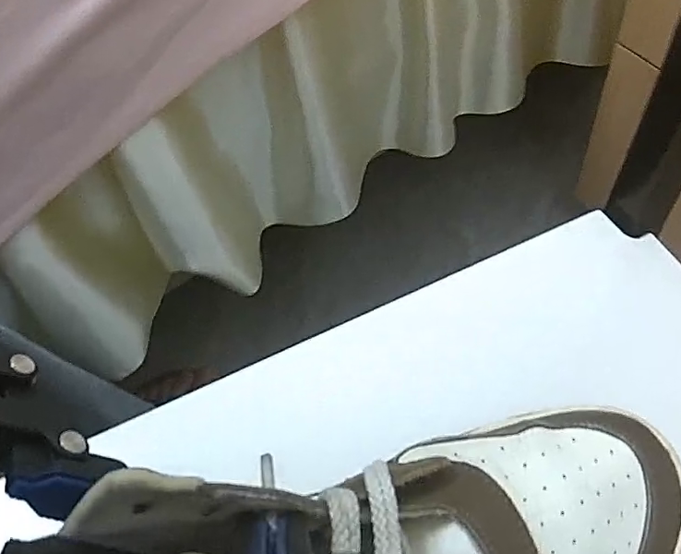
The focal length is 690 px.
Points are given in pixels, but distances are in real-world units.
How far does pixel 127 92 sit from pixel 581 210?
2.073ft

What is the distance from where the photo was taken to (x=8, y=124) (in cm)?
38.9

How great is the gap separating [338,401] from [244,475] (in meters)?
0.050

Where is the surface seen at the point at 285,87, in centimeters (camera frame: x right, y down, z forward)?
(-4.1, -15.2, 53.7)

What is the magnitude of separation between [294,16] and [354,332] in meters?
0.294

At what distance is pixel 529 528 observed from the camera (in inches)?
6.84

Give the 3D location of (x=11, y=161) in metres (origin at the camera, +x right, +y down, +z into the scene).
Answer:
(-0.208, -0.079, 0.403)

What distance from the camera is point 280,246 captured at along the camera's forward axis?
2.699 feet

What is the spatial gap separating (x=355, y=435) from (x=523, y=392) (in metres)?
0.074

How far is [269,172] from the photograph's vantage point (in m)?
0.589

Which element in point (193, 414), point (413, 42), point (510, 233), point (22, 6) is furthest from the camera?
point (510, 233)

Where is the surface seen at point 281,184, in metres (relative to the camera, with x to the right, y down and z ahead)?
(-0.051, -0.083, 0.607)

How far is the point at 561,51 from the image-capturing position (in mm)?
774

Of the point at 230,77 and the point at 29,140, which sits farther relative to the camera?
the point at 230,77

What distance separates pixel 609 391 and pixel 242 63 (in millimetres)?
355

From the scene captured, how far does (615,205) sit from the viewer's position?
0.337 metres

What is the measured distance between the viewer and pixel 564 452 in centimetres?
19.2

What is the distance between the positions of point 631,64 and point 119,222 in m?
0.512

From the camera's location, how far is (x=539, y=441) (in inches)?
7.65

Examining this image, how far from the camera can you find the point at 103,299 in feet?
1.680

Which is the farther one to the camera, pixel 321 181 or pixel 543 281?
pixel 321 181

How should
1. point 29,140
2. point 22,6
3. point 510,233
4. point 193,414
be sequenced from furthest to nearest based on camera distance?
point 510,233 > point 29,140 > point 22,6 > point 193,414
